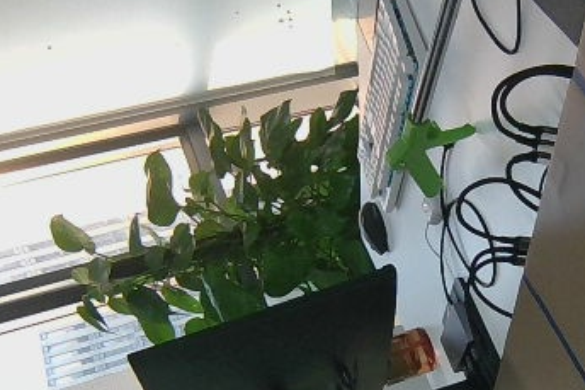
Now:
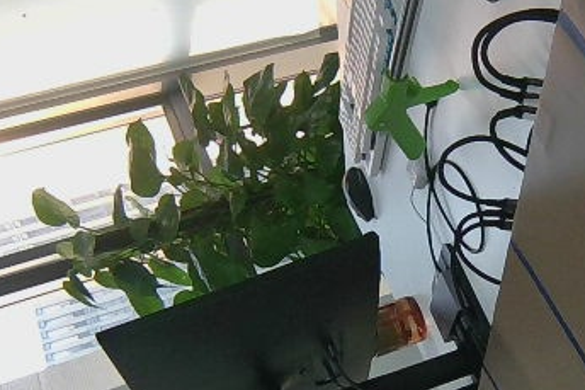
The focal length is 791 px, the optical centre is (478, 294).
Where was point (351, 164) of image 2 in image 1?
[367, 199]
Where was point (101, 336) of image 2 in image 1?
[131, 358]
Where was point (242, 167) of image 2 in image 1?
[256, 199]
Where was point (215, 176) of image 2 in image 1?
[229, 207]
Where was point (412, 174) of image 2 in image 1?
[427, 211]
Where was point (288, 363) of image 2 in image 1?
[303, 389]
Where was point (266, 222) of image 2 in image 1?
[278, 253]
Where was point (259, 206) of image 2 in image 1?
[271, 237]
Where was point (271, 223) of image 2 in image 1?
[283, 254]
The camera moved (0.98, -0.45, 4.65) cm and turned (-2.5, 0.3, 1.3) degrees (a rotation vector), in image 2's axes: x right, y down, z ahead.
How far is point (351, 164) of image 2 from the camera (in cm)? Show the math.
Same point in image 1: (367, 199)
Lens distortion: small
Without the rotation = (367, 199) rotated by (2.5, -0.3, -1.3) degrees = (360, 166)
Shift in x = 360 − 351 = 9 px, too small to triangulate
Depth by eye ≈ 151.9 cm
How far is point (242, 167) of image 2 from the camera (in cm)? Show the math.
Same point in image 1: (256, 199)
Lens distortion: small
Without the rotation = (256, 199) rotated by (2.5, -0.3, -1.3) degrees = (248, 169)
Shift in x = 248 − 242 = 6 px, too small to triangulate
Depth by eye ≈ 288.8 cm
